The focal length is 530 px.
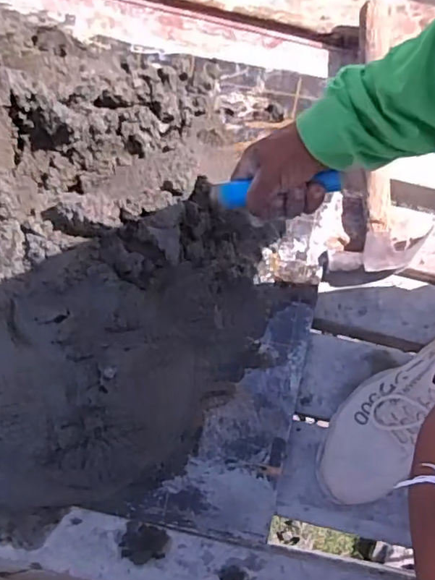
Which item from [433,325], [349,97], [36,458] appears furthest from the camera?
[433,325]

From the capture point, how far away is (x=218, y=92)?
78.3cm

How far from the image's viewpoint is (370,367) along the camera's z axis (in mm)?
641

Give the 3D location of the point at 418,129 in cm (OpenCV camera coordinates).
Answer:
(18.0, -13.7, 51.1)

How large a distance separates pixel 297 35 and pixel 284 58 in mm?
49

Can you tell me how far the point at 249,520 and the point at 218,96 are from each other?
54.9 cm

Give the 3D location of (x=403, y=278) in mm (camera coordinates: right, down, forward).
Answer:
(241, -11, 698)

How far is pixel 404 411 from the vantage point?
56.2 centimetres

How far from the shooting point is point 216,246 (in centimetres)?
67.1

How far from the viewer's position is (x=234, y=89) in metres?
0.786

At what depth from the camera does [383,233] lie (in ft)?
2.258

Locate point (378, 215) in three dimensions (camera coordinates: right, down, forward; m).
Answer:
(0.203, -0.086, 0.696)

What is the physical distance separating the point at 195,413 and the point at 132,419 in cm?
7.9

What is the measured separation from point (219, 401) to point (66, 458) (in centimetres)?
18.6

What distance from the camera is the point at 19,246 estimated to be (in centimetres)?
60.5

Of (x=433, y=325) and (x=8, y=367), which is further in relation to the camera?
(x=433, y=325)

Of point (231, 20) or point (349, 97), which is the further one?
point (231, 20)

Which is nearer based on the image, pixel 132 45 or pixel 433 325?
pixel 433 325

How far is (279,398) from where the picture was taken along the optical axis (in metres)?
0.624

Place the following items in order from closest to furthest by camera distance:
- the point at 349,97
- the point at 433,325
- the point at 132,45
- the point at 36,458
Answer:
the point at 349,97 < the point at 36,458 < the point at 433,325 < the point at 132,45

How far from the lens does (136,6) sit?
0.862 meters

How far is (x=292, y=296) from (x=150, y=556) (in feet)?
1.166

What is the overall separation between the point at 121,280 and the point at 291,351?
0.214 m
